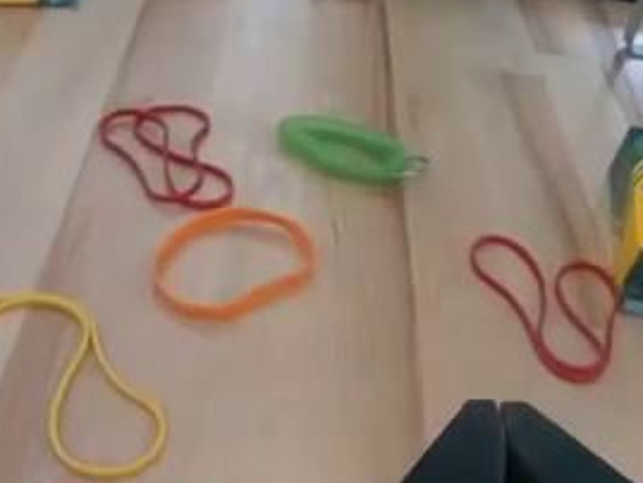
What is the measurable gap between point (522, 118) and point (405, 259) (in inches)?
5.65

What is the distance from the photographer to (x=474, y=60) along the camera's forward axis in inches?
18.32

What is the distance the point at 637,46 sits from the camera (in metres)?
0.507

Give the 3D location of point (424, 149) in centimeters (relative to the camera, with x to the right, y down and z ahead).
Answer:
(5.2, -4.6, 39.0)

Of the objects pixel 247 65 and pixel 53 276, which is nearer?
pixel 53 276

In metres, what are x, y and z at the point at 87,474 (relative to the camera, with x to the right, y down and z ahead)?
(-0.069, 0.070, 0.240)

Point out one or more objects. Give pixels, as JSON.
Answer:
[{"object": "rubber bands", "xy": [233, 257]}]

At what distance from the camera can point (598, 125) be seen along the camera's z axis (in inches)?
16.83

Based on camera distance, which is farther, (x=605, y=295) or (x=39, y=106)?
(x=39, y=106)

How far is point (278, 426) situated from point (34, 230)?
5.08 inches

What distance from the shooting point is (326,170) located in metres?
0.365

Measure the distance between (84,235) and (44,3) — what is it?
18.6 cm

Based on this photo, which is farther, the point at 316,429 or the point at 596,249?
the point at 596,249

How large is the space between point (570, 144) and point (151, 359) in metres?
0.250

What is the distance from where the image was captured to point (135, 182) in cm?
34.6

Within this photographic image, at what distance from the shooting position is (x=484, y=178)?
376 mm

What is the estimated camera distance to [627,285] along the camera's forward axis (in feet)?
1.033

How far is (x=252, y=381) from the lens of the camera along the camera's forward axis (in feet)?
0.893
